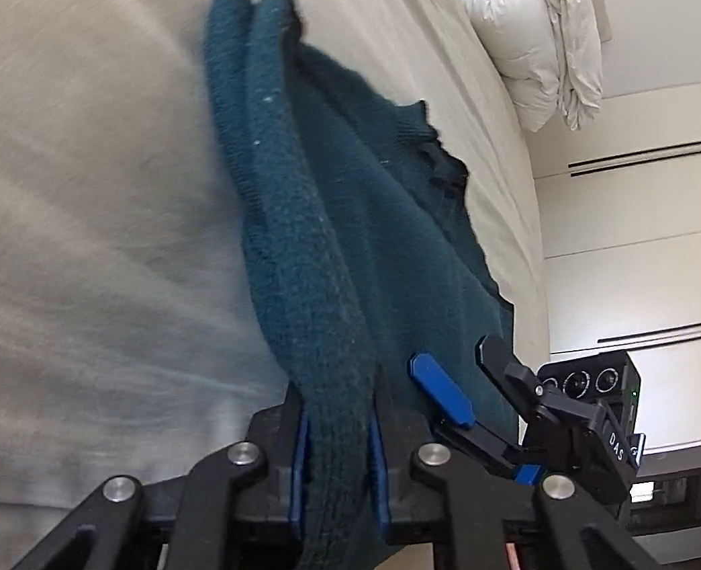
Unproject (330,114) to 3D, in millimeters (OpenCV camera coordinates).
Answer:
(-10, -85, 195)

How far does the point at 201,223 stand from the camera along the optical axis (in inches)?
5.00

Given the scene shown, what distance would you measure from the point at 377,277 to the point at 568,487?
0.477 ft

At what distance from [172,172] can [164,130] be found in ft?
0.05

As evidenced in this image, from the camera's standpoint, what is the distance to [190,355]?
11.8 cm

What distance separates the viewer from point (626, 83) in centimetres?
180.4

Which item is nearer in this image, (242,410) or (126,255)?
(126,255)

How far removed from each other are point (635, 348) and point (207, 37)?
193.8 cm

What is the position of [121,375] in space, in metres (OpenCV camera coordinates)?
(-0.061, 0.025, 0.096)

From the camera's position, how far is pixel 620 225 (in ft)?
5.66

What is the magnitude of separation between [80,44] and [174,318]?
9.0cm

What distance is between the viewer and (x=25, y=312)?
7.4 cm

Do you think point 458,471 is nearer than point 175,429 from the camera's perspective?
Yes

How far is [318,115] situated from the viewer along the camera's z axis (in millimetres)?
186

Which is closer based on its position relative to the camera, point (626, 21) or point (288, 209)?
point (288, 209)

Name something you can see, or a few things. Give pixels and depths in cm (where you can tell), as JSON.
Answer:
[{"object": "folded white duvet", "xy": [536, 25], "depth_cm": 94.2}, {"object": "dark teal knitted sweater", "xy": [334, 220]}]

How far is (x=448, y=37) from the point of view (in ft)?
2.01

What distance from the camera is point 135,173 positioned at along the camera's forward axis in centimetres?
10.6
